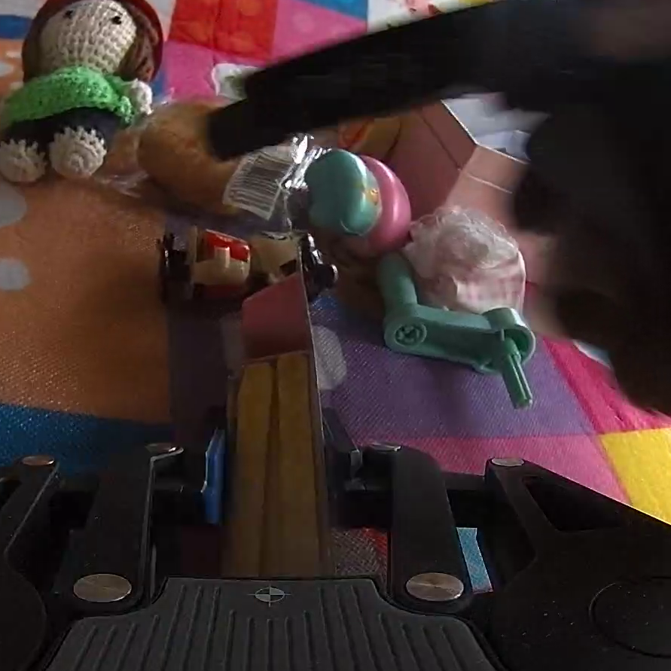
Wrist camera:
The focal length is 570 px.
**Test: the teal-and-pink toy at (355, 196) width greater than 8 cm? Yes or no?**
no

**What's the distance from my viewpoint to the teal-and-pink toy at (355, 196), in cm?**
23.7 cm

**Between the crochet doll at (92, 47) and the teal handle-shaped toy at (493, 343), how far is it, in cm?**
23.5 cm

